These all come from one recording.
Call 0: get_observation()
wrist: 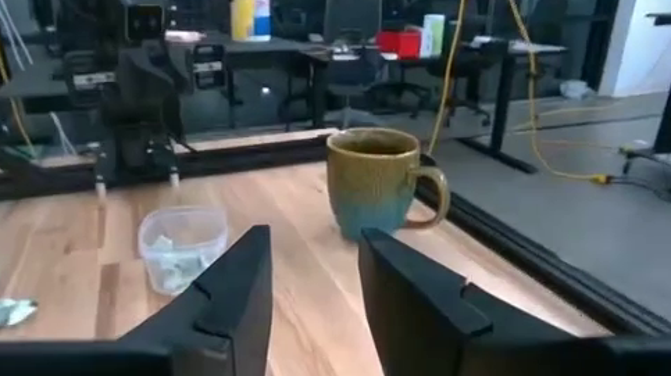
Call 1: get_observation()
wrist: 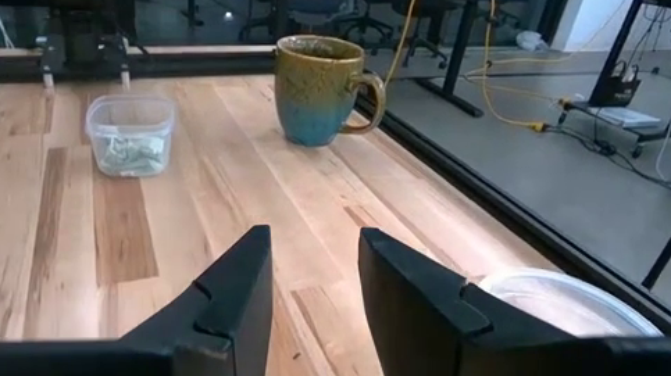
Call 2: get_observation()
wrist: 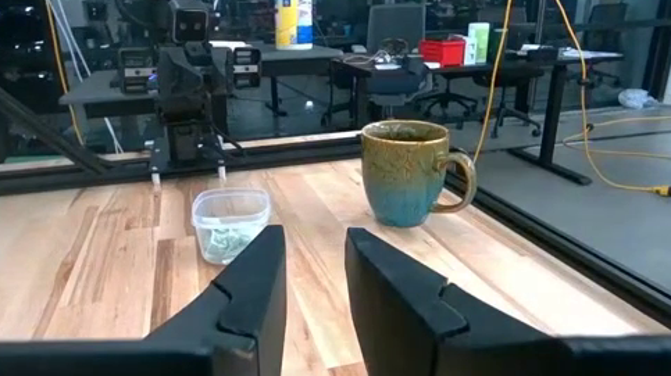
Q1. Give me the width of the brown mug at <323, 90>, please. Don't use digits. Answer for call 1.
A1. twelve centimetres

